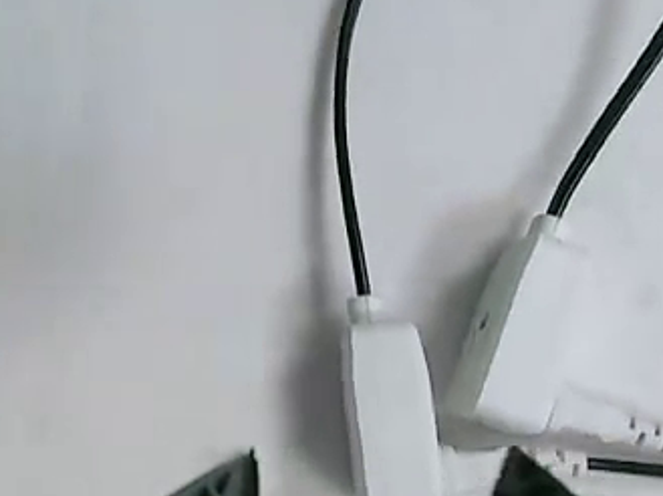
How far are pixel (x=528, y=39) and pixel (x=258, y=238) from each other (cm)? Tell me briefly. -> Straight line: 9.5 cm.
How much distance separates the camera from the small white corded block at pixel (x=393, y=418) (cm)? Tell me briefly. -> Around 21.7 cm.
From the viewpoint of this shot, is pixel (x=625, y=53) under 40 cm away? (yes/no) -> yes
Camera-to-pixel (x=313, y=307) range (cm)? Tell me briefly. -> Its depth is about 25.0 cm.
